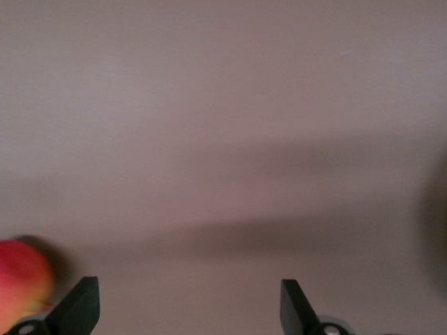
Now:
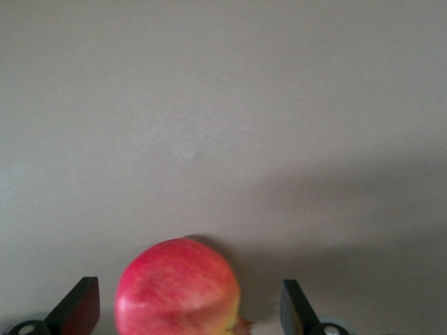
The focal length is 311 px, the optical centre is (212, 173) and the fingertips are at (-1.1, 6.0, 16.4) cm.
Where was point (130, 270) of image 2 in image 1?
out of view
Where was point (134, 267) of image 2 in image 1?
out of view
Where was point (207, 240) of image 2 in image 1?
[36, 239]
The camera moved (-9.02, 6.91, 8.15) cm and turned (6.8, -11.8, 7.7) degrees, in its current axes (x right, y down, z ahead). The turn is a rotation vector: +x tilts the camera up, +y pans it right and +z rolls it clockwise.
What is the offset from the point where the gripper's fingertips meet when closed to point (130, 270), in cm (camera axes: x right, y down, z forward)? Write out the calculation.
Match in image 1: out of view, so can't triangulate
Depth by eye ≈ 18.6 cm
Right of the camera = (x - centre x) · depth / focal length = (130 - 212) · 18.6 / 311 = -4.9 cm
Down from the camera = (y - centre y) · depth / focal length = (270 - 173) · 18.6 / 311 = 5.8 cm
From the fingertips = (right, down, depth) - fingertips = (-4.9, 5.8, 18.6) - (-1.1, 6.0, 16.4) = (-3.8, -0.2, 2.2) cm
Between the fingers? no
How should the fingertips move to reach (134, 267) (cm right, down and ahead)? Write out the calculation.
Match in image 1: out of view, so can't triangulate
Depth by eye ≈ 18.6 cm
Right of the camera = (x - centre x) · depth / focal length = (134 - 212) · 18.6 / 311 = -4.7 cm
Down from the camera = (y - centre y) · depth / focal length = (267 - 173) · 18.6 / 311 = 5.6 cm
From the fingertips = (right, down, depth) - fingertips = (-4.7, 5.6, 18.6) - (-1.1, 6.0, 16.4) = (-3.6, -0.4, 2.2) cm
Between the fingers? no
